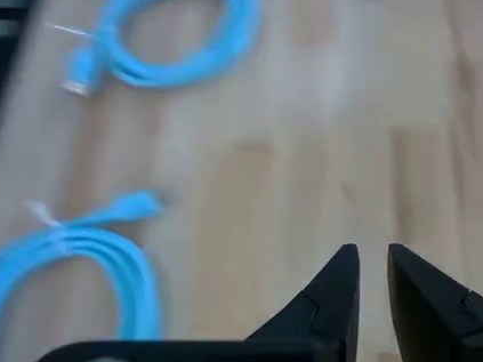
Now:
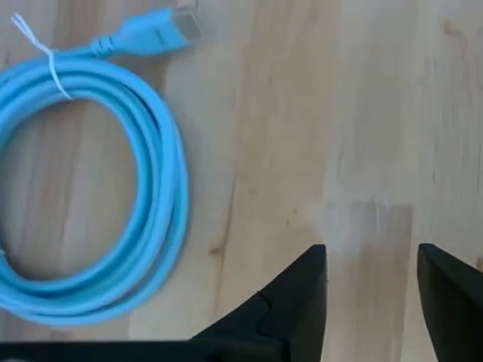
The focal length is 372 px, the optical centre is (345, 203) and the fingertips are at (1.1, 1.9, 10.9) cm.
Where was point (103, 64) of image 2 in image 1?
[96, 230]
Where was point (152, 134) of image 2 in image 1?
[133, 278]
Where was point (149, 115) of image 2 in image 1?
[130, 264]
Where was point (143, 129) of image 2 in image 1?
[125, 274]
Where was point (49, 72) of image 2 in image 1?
[56, 239]
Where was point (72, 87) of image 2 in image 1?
[72, 248]
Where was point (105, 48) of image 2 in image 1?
[99, 219]
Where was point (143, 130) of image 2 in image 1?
[125, 275]
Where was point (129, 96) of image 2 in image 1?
[115, 251]
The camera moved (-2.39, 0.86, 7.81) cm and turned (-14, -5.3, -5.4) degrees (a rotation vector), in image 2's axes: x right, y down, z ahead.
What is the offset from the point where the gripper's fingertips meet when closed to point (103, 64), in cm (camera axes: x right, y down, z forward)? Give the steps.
In image 1: (96, 230)
Lens distortion: small
Without the rotation = (96, 230) rotated by (14, 5.3, 5.4) degrees = (142, 118)
Shift in y = 118 − 64 = 54 px
Pixels from centre = 118 − 203 = -85 px
Depth = (focal length × move down − pixels from centre × move ahead) ÷ shift = (372 × 0.86 − (-85) × 7.81) ÷ 54 = (319.92 − (-663.85)) ÷ 54 = 983.77 ÷ 54 = 18.2 cm
Right of the camera ≈ -12.0 cm
Down from the camera ≈ -6.9 cm
From the fingertips = (right, down, depth) − fingertips = (-12.0, -6.9, 18.2) − (1.1, 1.9, 10.9) = (-13.1, -8.8, 7.3) cm
Would the fingertips close on that exact spot? no
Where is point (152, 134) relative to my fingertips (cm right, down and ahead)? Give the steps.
In image 1: (133, 278)
Lens distortion: small
Without the rotation = (133, 278) rotated by (14, 5.3, 5.4) degrees = (177, 167)
Shift in y = 167 − 134 = 33 px
Pixels from centre = 167 − 203 = -36 px
Depth = (focal length × move down − pixels from centre × move ahead) ÷ shift = (372 × 0.86 − (-36) × 7.81) ÷ 33 = (319.92 − (-281.16)) ÷ 33 = 601.08 ÷ 33 = 18.2 cm
Right of the camera = (x − centre x) × depth ÷ focal length = (152 − 345) × 18.2 ÷ 372 = -9.4 cm
Down from the camera = (y − centre y) × depth ÷ focal length = (134 − 203) × 18.2 ÷ 372 = -3.4 cm
From the fingertips = (right, down, depth) − fingertips = (-9.4, -3.4, 18.2) − (1.1, 1.9, 10.9) = (-10.5, -5.3, 7.3) cm
Would the fingertips close on that exact spot? no
